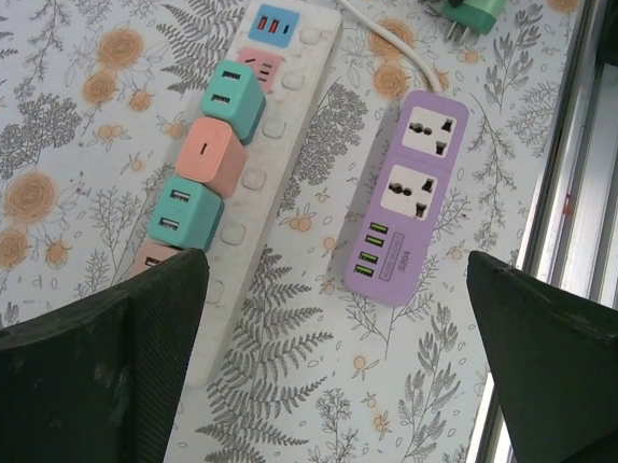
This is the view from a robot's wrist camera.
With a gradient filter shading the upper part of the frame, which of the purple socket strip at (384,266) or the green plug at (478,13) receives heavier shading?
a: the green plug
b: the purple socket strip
a: the green plug
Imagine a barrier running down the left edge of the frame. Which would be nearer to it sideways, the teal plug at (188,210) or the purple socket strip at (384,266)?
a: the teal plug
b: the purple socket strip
a: the teal plug
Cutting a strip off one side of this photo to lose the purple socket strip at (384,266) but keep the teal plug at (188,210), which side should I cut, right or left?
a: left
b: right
b: right
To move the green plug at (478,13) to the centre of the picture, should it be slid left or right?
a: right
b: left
b: left
